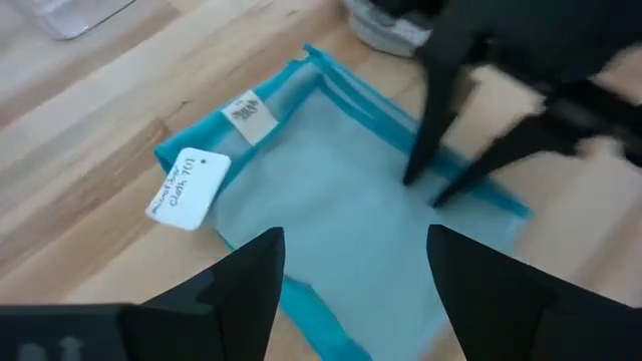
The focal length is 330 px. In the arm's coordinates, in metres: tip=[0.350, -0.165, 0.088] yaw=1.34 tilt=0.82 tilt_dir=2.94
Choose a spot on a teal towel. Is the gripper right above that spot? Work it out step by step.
Teal towel: pixel (301, 300)
Spot straight below the gripper: (345, 288)
Error right in the picture: about -0.027 m
Error up in the picture: about -0.007 m
Picture right, in the arm's axes = (cos(yaw), sin(yaw)) = (cos(1.34), sin(1.34)) = (0.229, 0.973)
Picture up, in the arm's axes = (-sin(yaw), cos(yaw)) = (-0.973, 0.229)
Move = error right * picture right + error up * picture up = -0.027 * (0.229, 0.973) + (-0.007) * (-0.973, 0.229) = (0.001, -0.028) m
New position = tip + move = (0.350, -0.165) + (0.001, -0.028) = (0.351, -0.193) m
Distance to move = sqrt(0.001^2 + (-0.028)^2) = 0.028 m
Lined up (within 0.02 m)? 0.028 >= 0.02, so no
